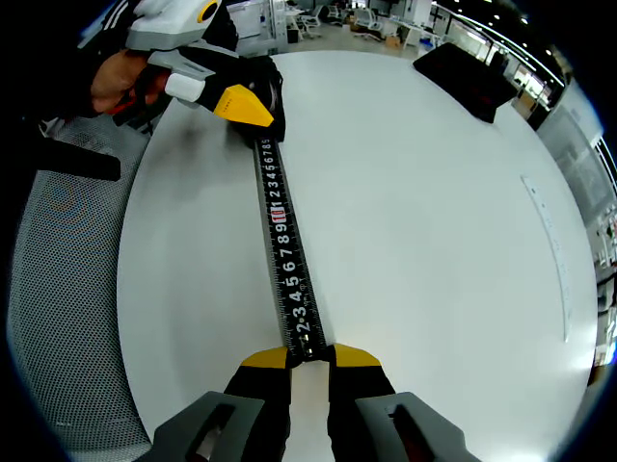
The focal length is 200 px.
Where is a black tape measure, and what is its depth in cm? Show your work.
Pixel: (294, 297)
Opposite edges: (270, 253), (301, 246)
Size in pixels = sqrt((301 - 270)^2 + (253 - 246)^2) = 32 px
True size: about 2.0 cm
Distance = focal length * true size / size in pixels = 200 * 2.0 / 32 = 12.5 cm
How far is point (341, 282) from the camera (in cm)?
14.3
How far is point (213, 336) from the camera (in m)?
0.129
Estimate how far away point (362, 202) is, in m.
0.165
